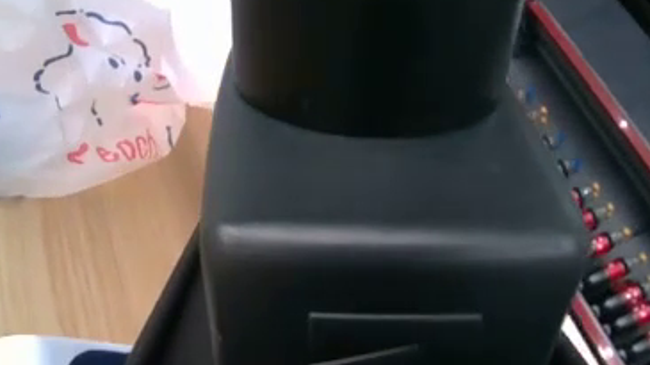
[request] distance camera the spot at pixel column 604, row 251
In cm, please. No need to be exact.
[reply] Roughly 184 centimetres.
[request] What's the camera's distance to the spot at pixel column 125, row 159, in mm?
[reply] Roughly 266 millimetres.
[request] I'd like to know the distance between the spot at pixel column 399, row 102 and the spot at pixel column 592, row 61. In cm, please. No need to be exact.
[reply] Roughly 229 centimetres.
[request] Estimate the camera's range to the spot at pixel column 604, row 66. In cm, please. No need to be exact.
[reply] Roughly 211 centimetres.
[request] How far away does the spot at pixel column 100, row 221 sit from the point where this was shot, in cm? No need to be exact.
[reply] Roughly 28 centimetres.
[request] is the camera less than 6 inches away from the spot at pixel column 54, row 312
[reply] No.
